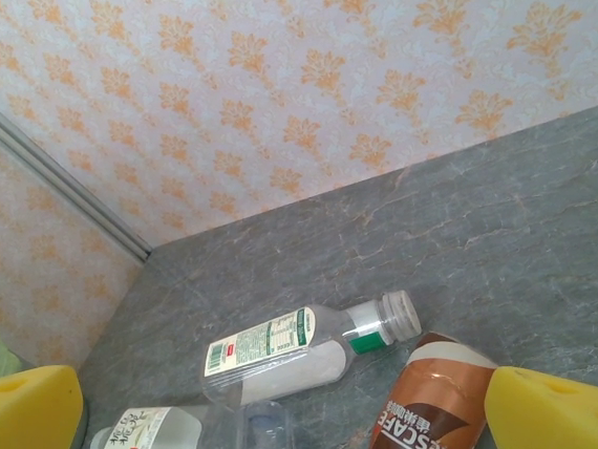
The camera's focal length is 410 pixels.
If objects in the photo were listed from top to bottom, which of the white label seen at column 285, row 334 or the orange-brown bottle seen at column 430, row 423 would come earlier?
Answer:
the white label
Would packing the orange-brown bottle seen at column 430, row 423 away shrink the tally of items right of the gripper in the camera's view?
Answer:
yes
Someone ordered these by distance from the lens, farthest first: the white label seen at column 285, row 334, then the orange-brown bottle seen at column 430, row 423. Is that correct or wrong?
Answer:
correct
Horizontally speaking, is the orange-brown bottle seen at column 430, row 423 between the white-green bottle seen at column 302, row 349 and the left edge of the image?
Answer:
no
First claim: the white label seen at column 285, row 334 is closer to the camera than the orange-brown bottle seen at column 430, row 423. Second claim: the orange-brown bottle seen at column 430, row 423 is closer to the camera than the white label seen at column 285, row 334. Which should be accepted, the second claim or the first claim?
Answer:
the second claim
